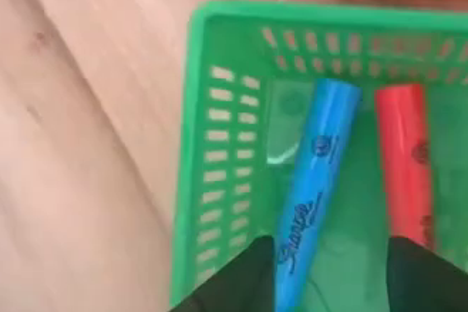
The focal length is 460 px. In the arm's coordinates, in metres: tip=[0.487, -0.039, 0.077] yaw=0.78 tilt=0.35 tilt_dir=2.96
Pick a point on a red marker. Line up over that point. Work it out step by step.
Red marker: at (404, 161)
Going straight down, the gripper lands at: (357, 207)
Gap right in the image ~ 0.018 m
Gap up in the image ~ 0.020 m
Image right, in the arm's axes = (cos(yaw), sin(yaw)) = (cos(0.78), sin(0.78)) = (0.711, 0.703)
Image up, in the arm's axes = (-sin(yaw), cos(yaw)) = (-0.703, 0.711)
Move = gap right * image right + gap up * image up = 0.018 * (0.711, 0.703) + 0.020 * (-0.703, 0.711) = (-0.001, 0.027) m
Goal = tip + move = (0.487, -0.039) + (-0.001, 0.027) = (0.486, -0.012) m
Distance to move = sqrt((-0.001)**2 + 0.027**2) = 0.027 m
Already lined up (within 0.02 m)? 0.027 >= 0.02, so no
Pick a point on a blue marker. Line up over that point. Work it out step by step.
Blue marker: at (307, 197)
Going straight down, the gripper lands at: (357, 207)
Gap right in the image ~ -0.018 m
Gap up in the image ~ 0.006 m
Image right, in the arm's axes = (cos(yaw), sin(yaw)) = (cos(0.78), sin(0.78)) = (0.711, 0.703)
Image up, in the arm's axes = (-sin(yaw), cos(yaw)) = (-0.703, 0.711)
Move = gap right * image right + gap up * image up = -0.018 * (0.711, 0.703) + 0.006 * (-0.703, 0.711) = (-0.017, -0.008) m
Goal = tip + move = (0.487, -0.039) + (-0.017, -0.008) = (0.470, -0.047) m
Distance to move = sqrt((-0.017)**2 + (-0.008)**2) = 0.019 m
Already lined up (within 0.02 m)? 0.019 < 0.02, so yes
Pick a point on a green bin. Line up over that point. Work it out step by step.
Green bin: at (225, 148)
Going straight down, the gripper lands at: (357, 207)
Gap right in the image ~ -0.044 m
Gap up in the image ~ 0.025 m
Image right, in the arm's axes = (cos(yaw), sin(yaw)) = (cos(0.78), sin(0.78)) = (0.711, 0.703)
Image up, in the arm's axes = (-sin(yaw), cos(yaw)) = (-0.703, 0.711)
Move = gap right * image right + gap up * image up = -0.044 * (0.711, 0.703) + 0.025 * (-0.703, 0.711) = (-0.049, -0.013) m
Goal = tip + move = (0.487, -0.039) + (-0.049, -0.013) = (0.438, -0.052) m
Distance to move = sqrt((-0.049)**2 + (-0.013)**2) = 0.051 m
Already lined up (within 0.02 m)? 0.051 >= 0.02, so no
